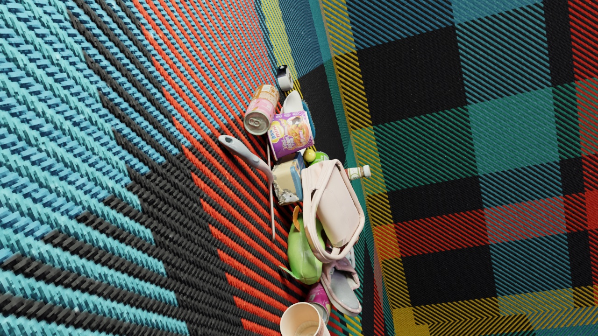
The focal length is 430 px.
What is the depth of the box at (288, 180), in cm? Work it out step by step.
Edge pixels: (288, 154), (289, 204)
Real size across the line of sight: about 11.8 cm
Size in pixels = sqrt((289 - 288)^2 + (204 - 154)^2) = 50 px
Distance = focal length * real size / size in pixels = 430 * 11.8 / 50 = 101.5 cm
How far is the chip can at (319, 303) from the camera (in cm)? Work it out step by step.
Edge pixels: (317, 282), (325, 324)
Real size across the line of sight: about 10.7 cm
Size in pixels = sqrt((325 - 317)^2 + (324 - 282)^2) = 43 px
Distance = focal length * real size / size in pixels = 430 * 10.7 / 43 = 107.0 cm
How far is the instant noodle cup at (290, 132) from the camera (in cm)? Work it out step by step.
Edge pixels: (283, 113), (295, 152)
Real size across the line of sight: about 9.6 cm
Size in pixels = sqrt((295 - 283)^2 + (152 - 113)^2) = 41 px
Distance = focal length * real size / size in pixels = 430 * 9.6 / 41 = 100.7 cm
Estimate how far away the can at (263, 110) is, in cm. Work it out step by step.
Edge pixels: (271, 84), (252, 134)
Real size across the line of sight: about 11.4 cm
Size in pixels = sqrt((271 - 252)^2 + (134 - 84)^2) = 53 px
Distance = focal length * real size / size in pixels = 430 * 11.4 / 53 = 92.5 cm
